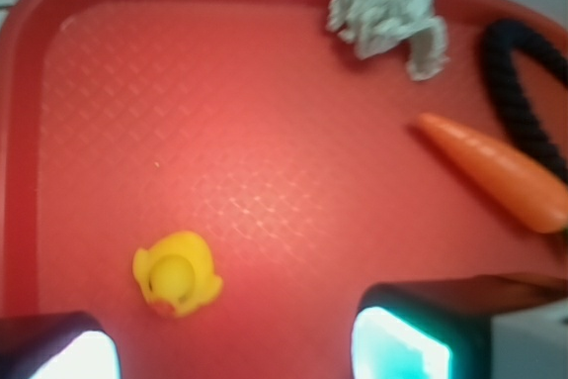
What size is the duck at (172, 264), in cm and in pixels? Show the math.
Physical span ~ 3.1 cm
Edges: (161, 239), (193, 311)
Span in the image = sqrt((193 - 161)**2 + (311 - 239)**2) = 79 px
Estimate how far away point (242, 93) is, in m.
0.160
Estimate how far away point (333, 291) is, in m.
0.152
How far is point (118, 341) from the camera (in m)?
0.137
